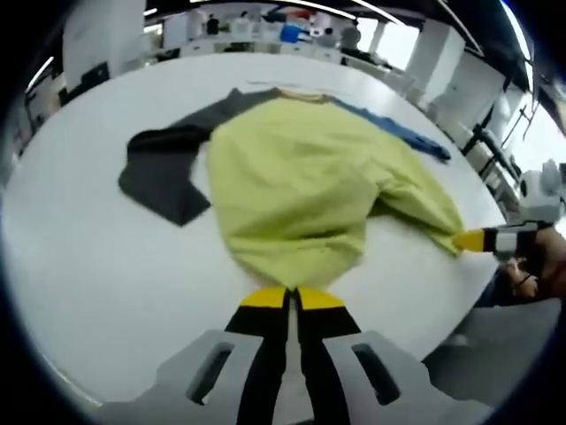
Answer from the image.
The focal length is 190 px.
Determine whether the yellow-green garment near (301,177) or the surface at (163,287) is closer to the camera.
Pretty sure it's the surface at (163,287).

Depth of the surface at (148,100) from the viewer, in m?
Depth: 0.292 metres.

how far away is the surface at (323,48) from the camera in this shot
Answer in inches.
The surface at (323,48) sits about 65.7 inches away.

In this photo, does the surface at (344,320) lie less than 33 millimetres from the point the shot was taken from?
No

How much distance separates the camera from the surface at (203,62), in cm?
Estimated at 53.0 centimetres.

